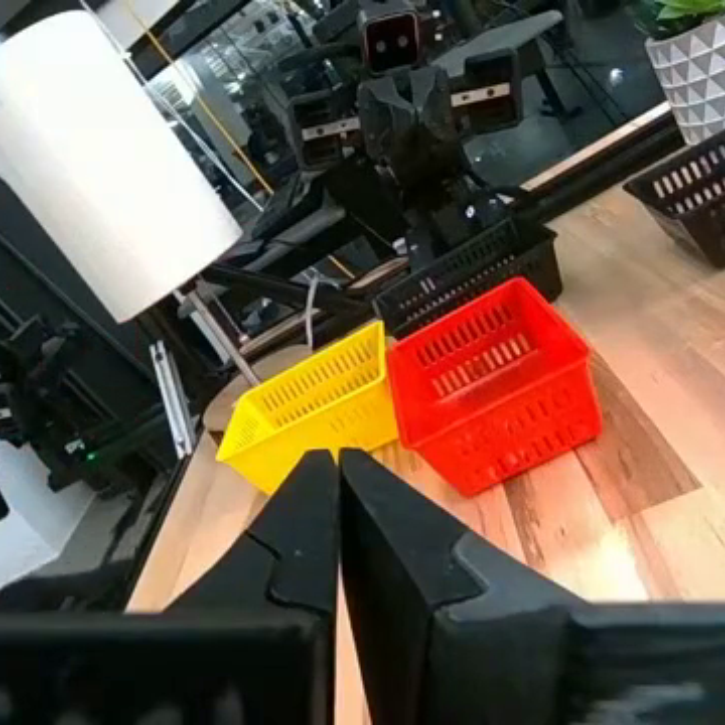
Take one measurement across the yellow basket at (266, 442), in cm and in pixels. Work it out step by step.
True span ≈ 13.9 cm
Edges: (232, 464), (387, 378)
Span in pixels = √((387 - 232)² + (464 - 378)²) = 177 px
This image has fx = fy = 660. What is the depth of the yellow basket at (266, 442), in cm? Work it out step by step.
Depth = focal length · true span / span in pixels = 660 · 13.9 / 177 = 51.8 cm
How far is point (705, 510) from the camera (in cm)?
29.3
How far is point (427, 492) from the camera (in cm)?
42.4
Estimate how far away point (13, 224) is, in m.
3.23
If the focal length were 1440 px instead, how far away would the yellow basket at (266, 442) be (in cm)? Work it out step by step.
Depth = focal length · true span / span in pixels = 1440 · 13.9 / 177 = 113.1 cm
